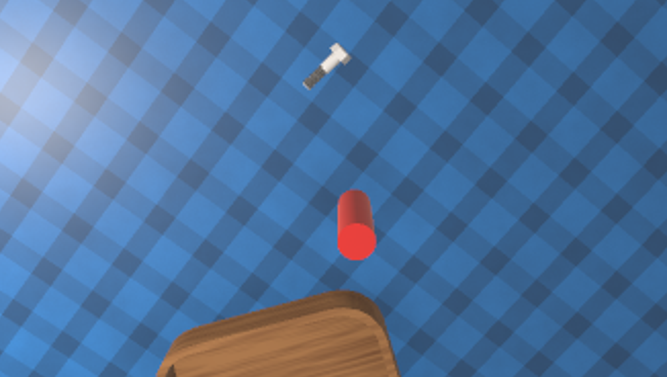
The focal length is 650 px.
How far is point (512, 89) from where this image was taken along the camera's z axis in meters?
0.439

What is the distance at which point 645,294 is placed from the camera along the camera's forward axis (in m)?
0.476

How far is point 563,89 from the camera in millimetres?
439

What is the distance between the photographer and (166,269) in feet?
1.563

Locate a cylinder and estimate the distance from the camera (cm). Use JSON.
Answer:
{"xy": [354, 226], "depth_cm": 38.3}

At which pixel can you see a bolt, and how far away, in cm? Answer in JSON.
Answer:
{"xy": [328, 64], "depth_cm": 42.7}

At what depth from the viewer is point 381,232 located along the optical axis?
467 millimetres

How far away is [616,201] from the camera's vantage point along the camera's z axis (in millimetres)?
458

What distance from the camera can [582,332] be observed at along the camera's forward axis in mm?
485

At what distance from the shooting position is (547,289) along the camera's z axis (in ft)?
1.562
